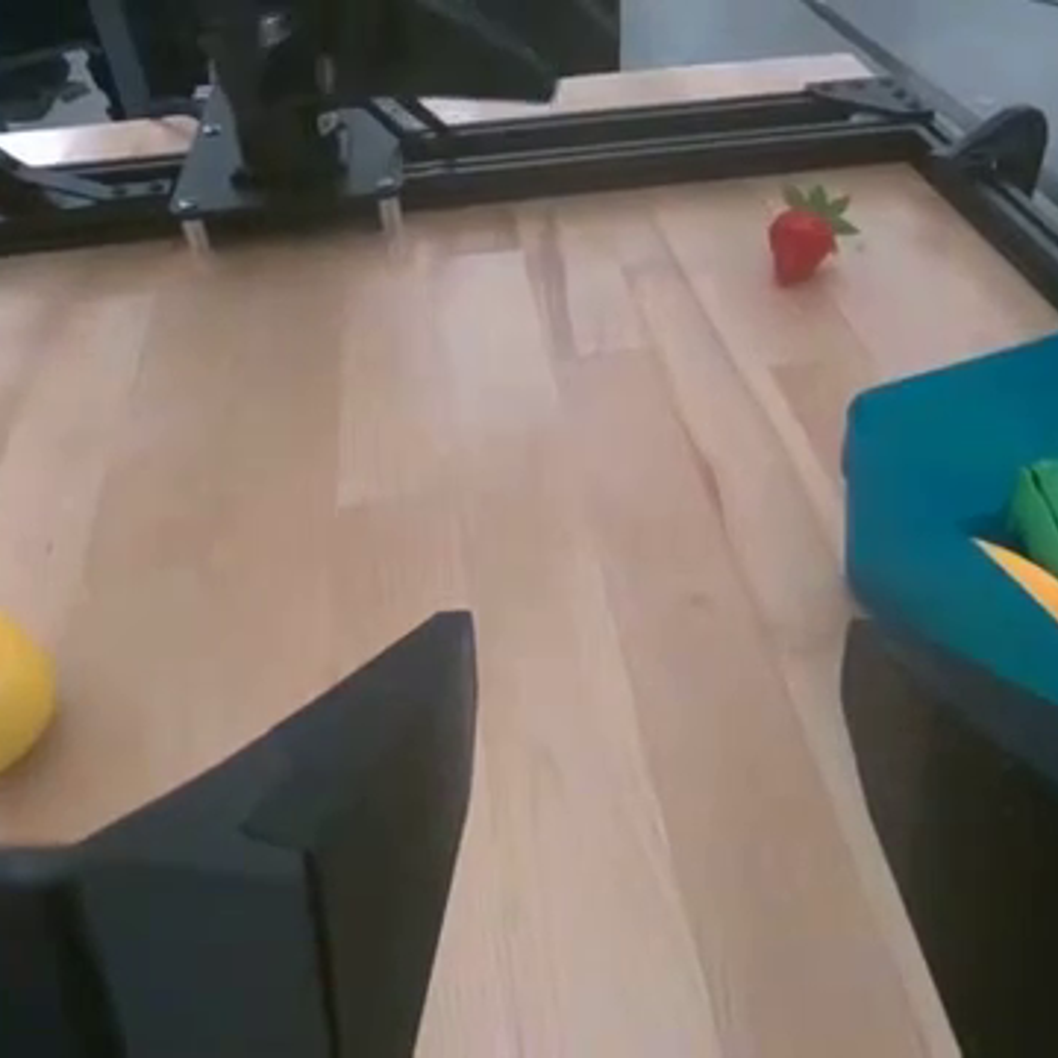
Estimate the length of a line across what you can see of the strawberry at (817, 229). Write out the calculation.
Actual size ≈ 4.1 cm
Edge pixels: (768, 239), (849, 224)
Size in the image = √((849 − 768)² + (239 − 224)²) = 82 px
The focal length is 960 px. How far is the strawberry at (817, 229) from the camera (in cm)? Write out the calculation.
Distance = focal length × actual size ÷ size in the image = 960 × 4.1 ÷ 82 = 48.0 cm
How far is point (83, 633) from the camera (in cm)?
32.7
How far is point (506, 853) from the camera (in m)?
0.263
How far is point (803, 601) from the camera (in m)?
0.327
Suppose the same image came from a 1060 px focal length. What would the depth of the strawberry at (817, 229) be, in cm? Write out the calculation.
Distance = focal length × actual size ÷ size in the image = 1060 × 4.1 ÷ 82 = 53.0 cm
